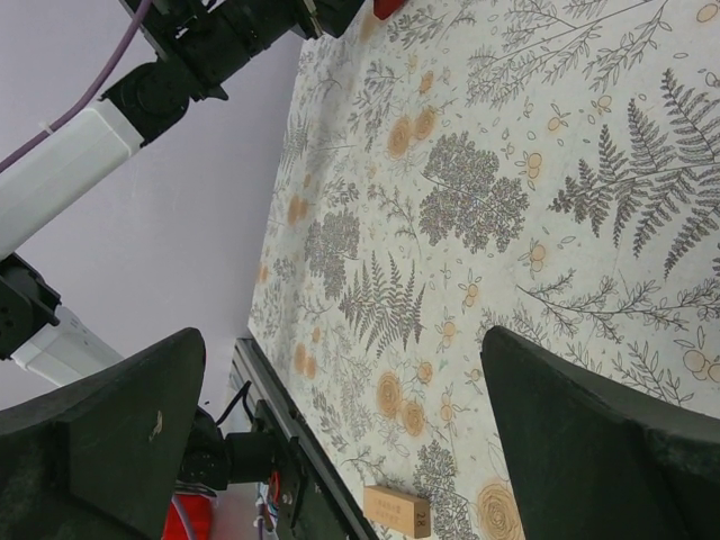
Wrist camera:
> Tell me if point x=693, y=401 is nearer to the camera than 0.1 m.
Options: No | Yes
No
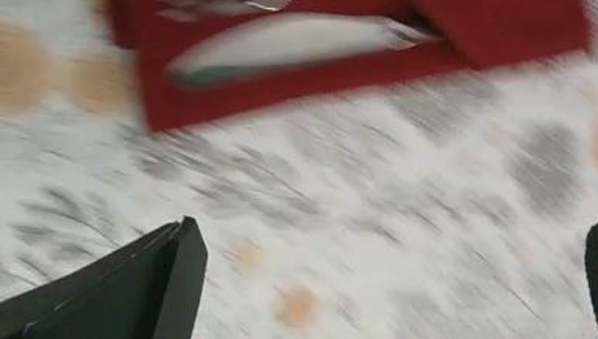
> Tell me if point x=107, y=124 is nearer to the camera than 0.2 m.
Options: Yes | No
No
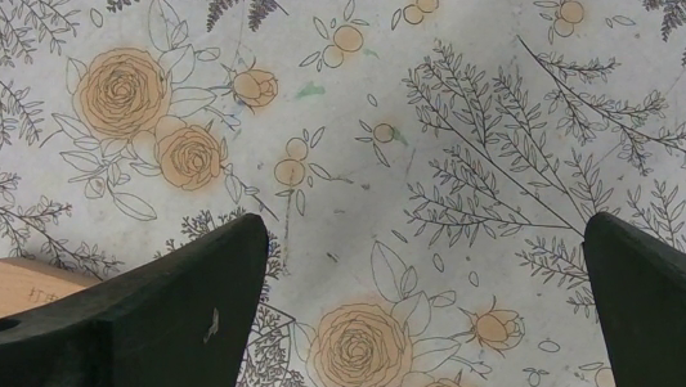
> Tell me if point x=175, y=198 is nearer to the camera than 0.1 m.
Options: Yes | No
No
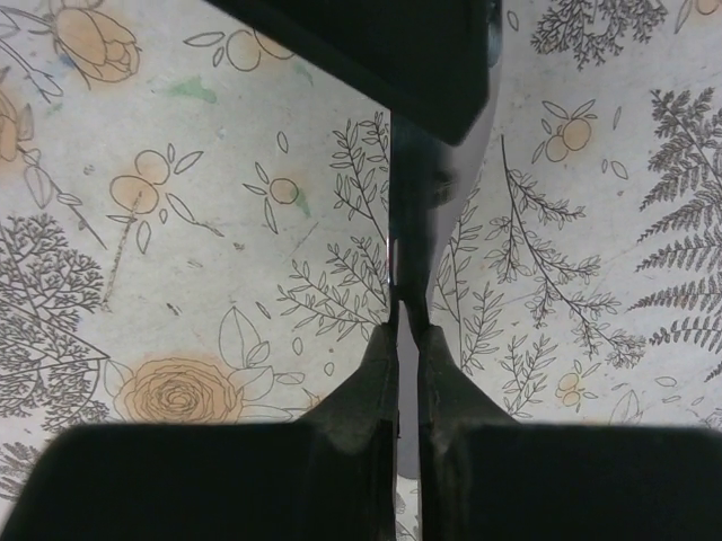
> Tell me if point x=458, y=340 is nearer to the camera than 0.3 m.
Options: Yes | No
Yes
